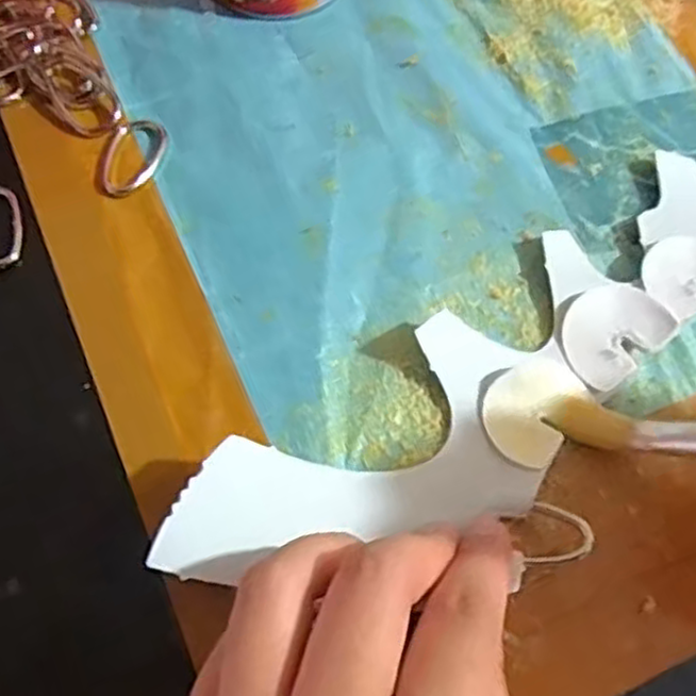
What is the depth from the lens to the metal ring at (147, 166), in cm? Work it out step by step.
Edge pixels: (127, 121), (127, 196)
True size across the line of sight ≈ 2.7 cm
Size in pixels = 196 - 121 = 75 px
Focal length ≈ 770 px
Depth = focal length × true size / size in pixels = 770 × 2.7 / 75 = 27.7 cm
